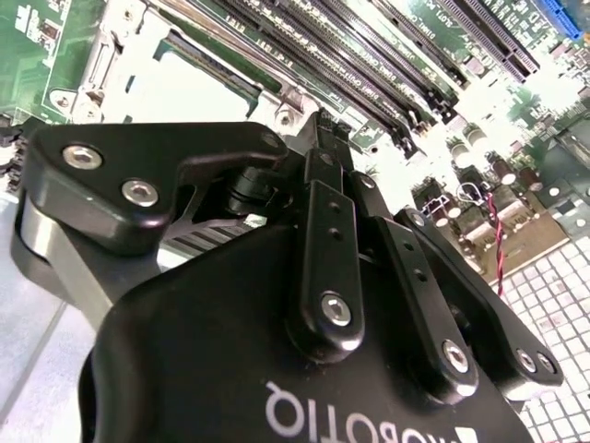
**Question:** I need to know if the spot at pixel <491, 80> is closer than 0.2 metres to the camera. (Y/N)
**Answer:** Y

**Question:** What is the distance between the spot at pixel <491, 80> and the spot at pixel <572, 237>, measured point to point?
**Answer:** 80 millimetres

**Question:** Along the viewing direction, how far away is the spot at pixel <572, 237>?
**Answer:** 163 millimetres

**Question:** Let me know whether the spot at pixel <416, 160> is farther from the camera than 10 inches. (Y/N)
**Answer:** N

